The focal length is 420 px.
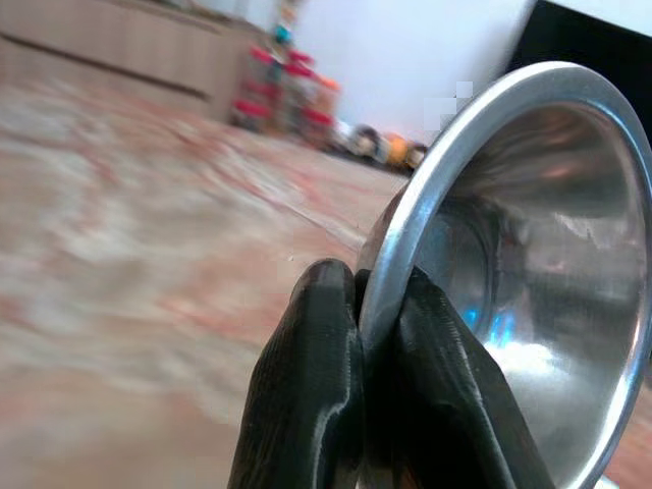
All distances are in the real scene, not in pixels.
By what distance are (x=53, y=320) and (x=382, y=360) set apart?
0.900ft

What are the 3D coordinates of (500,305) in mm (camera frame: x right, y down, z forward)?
(60, 21, 147)

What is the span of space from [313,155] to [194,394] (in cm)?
64.1

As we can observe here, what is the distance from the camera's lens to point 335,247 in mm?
478

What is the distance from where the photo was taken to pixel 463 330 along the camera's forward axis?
6.7cm

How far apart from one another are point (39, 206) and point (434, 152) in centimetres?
42.5

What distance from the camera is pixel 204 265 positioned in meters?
0.372

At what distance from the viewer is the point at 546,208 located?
0.442 feet

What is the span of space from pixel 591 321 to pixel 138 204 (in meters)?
0.422

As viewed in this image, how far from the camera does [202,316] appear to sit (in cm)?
31.1

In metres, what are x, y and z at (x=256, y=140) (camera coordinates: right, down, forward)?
(-0.145, -0.206, 0.815)

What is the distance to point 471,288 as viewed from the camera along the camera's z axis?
14.4cm

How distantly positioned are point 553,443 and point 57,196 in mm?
454

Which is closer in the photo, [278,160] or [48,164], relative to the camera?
[48,164]

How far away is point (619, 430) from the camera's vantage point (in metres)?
0.135

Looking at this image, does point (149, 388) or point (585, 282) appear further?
point (149, 388)

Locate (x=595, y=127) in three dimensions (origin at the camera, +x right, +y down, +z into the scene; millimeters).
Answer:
(68, -30, 107)

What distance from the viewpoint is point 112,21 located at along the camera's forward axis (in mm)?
967

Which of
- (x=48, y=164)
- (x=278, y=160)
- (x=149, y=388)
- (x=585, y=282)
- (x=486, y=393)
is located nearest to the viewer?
(x=486, y=393)

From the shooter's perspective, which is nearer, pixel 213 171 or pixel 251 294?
pixel 251 294

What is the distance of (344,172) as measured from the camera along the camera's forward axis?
0.790 m

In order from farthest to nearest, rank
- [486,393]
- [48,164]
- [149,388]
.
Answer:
1. [48,164]
2. [149,388]
3. [486,393]

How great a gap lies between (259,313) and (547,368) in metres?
0.230
